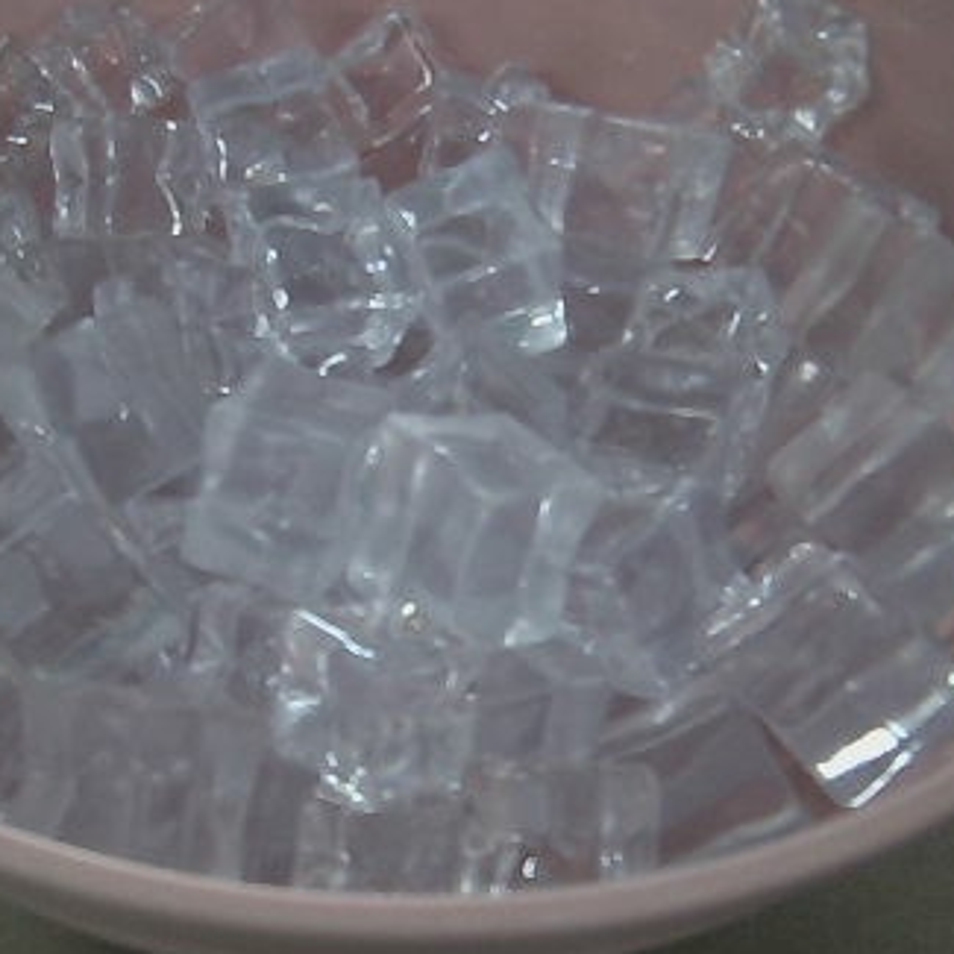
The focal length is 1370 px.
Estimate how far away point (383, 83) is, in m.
0.230
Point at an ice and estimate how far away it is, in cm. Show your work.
Position in the image: (852, 682)
Opposite edges: (776, 732), (899, 615)
Apparent span = √((899 − 776)² + (732 − 615)²) = 170 px
Actual span ≈ 2.0 cm
Distance from the camera = focal length × actual span / apparent span = 1370 × 2.0 / 170 = 16.1 cm
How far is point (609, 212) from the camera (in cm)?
21.5
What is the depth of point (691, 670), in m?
0.167
